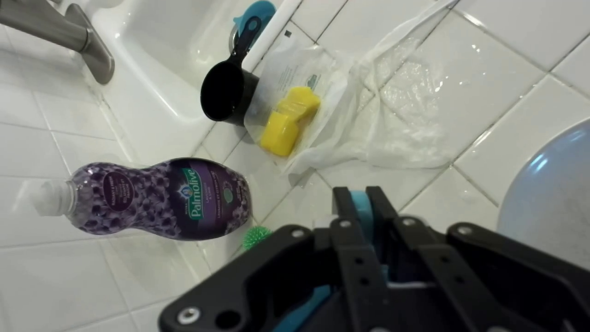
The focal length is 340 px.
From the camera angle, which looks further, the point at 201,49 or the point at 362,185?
the point at 201,49

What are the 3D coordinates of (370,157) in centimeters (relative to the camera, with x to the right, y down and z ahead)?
(8.0, -1.2, 37.0)

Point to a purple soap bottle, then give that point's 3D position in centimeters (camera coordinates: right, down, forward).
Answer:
(203, 198), at (-10.9, 3.4, 39.4)

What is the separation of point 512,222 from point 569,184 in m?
0.054

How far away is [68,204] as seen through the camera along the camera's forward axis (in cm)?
28.3

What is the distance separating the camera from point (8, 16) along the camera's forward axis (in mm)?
592

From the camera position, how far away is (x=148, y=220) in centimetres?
33.9

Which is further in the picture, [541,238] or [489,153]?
[489,153]

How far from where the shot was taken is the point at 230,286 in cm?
9.5

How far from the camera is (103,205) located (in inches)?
11.59

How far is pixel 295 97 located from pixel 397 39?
0.426 feet

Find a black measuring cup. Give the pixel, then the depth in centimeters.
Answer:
(226, 92), 44.9 centimeters

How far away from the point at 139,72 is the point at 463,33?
0.550 metres

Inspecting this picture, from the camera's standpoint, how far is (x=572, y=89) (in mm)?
289

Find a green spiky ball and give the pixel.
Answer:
[256, 236]

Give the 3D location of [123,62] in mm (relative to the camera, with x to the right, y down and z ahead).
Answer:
(-335, -204, 653)

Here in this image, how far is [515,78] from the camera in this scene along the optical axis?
1.025 ft

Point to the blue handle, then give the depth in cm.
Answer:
[362,207], 15.3 cm

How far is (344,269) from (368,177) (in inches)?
11.55

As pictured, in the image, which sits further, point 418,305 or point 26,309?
point 26,309

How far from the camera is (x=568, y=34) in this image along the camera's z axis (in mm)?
294
